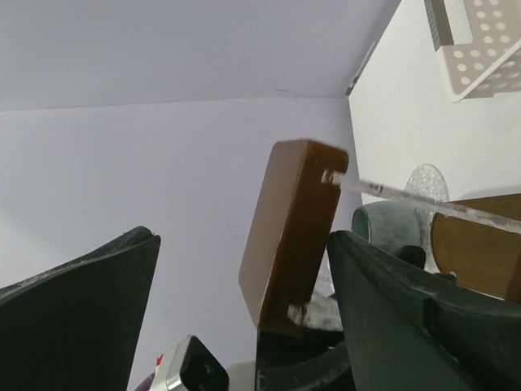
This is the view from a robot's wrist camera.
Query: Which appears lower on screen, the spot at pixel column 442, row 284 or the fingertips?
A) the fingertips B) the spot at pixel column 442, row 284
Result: B
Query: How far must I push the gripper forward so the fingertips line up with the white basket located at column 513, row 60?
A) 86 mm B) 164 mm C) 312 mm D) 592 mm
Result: B
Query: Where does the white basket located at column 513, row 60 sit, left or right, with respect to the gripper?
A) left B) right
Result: B
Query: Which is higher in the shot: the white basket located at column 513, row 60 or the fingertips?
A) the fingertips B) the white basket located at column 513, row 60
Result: B
